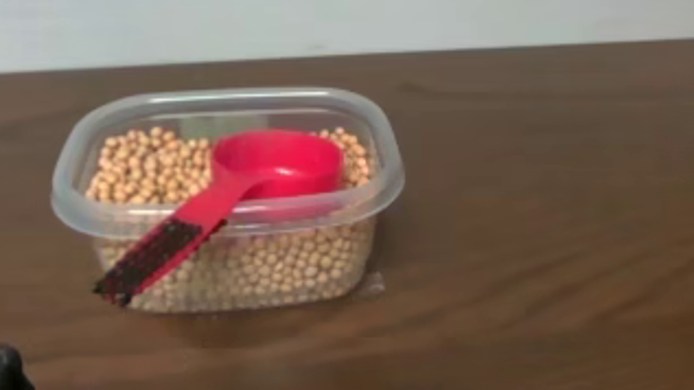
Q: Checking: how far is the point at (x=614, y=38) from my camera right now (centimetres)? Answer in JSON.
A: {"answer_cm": 66.9}
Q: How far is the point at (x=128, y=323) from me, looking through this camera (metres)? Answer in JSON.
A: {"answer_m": 0.345}
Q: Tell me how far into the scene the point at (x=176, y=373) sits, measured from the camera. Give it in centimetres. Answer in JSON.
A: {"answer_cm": 31.9}
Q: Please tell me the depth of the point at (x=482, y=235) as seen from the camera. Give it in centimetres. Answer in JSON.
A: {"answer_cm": 40.6}
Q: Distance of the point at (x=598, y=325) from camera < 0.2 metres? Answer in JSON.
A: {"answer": false}
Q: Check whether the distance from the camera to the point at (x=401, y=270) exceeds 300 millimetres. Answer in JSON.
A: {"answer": true}
